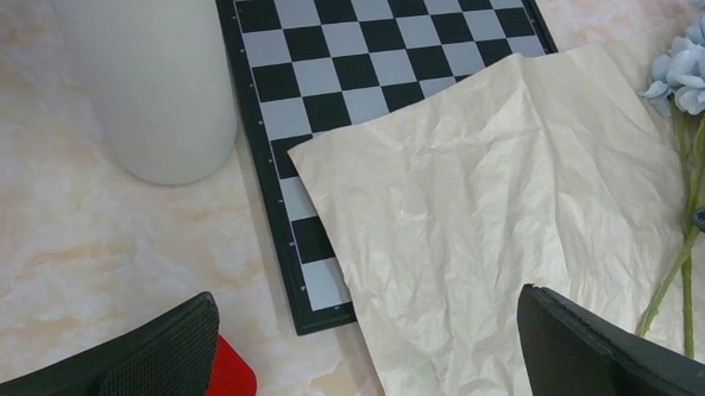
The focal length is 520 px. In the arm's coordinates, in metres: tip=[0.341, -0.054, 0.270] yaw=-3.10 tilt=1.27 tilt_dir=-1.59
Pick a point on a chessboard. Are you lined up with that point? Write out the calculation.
Chessboard: at (346, 46)
Where the gripper would land if lowered vertically: (310, 390)
Offset right in the image ≈ 0.015 m
Offset up in the image ≈ 0.293 m
Image right, in the arm's axes = (cos(yaw), sin(yaw)) = (cos(-3.10), sin(-3.10)) = (-0.999, -0.042)
Image up, in the arm's axes = (-sin(yaw), cos(yaw)) = (0.042, -0.999)
Move = offset right × image right + offset up × image up = 0.015 × (-0.999, -0.042) + 0.293 × (0.042, -0.999) = (-0.003, -0.293) m
Target = tip + move = (0.341, -0.054) + (-0.003, -0.293) = (0.338, -0.347) m
Distance to move = √((-0.003)² + (-0.293)²) = 0.293 m
Lined up (within 0.02 m)? 0.293 ≥ 0.02, so no
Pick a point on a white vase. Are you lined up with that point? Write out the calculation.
White vase: at (133, 2)
Where the gripper would land if lowered vertically: (310, 390)
Offset right in the image ≈ -0.106 m
Offset up in the image ≈ 0.153 m
Image right, in the arm's axes = (cos(yaw), sin(yaw)) = (cos(-3.10), sin(-3.10)) = (-0.999, -0.042)
Image up, in the arm's axes = (-sin(yaw), cos(yaw)) = (0.042, -0.999)
Move = offset right × image right + offset up × image up = -0.106 × (-0.999, -0.042) + 0.153 × (0.042, -0.999) = (0.112, -0.148) m
Target = tip + move = (0.341, -0.054) + (0.112, -0.148) = (0.453, -0.202) m
Distance to move = √(0.112² + (-0.148)²) = 0.186 m
Lined up (within 0.02 m)? 0.186 ≥ 0.02, so no
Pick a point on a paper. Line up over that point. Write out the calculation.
Paper: at (501, 189)
Where the gripper would land if lowered vertically: (310, 390)
Offset right in the image ≈ 0.138 m
Offset up in the image ≈ 0.149 m
Image right, in the arm's axes = (cos(yaw), sin(yaw)) = (cos(-3.10), sin(-3.10)) = (-0.999, -0.042)
Image up, in the arm's axes = (-sin(yaw), cos(yaw)) = (0.042, -0.999)
Move = offset right × image right + offset up × image up = 0.138 × (-0.999, -0.042) + 0.149 × (0.042, -0.999) = (-0.132, -0.155) m
Target = tip + move = (0.341, -0.054) + (-0.132, -0.155) = (0.209, -0.209) m
Distance to move = √((-0.132)² + (-0.155)²) = 0.204 m
Already lined up (within 0.02 m)? 0.204 ≥ 0.02, so no
